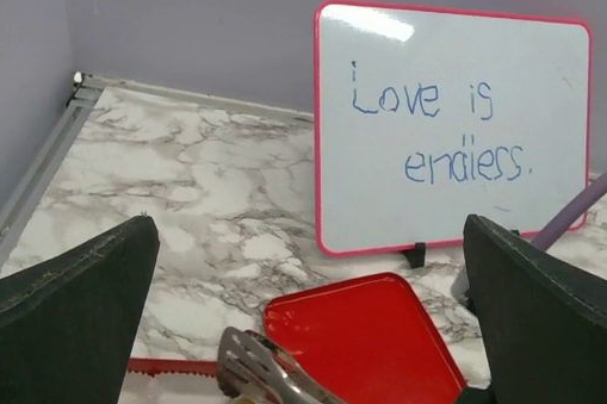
Report fingertip-to-red lid @ (x=352, y=327) range. (Unit: millimeters) 448
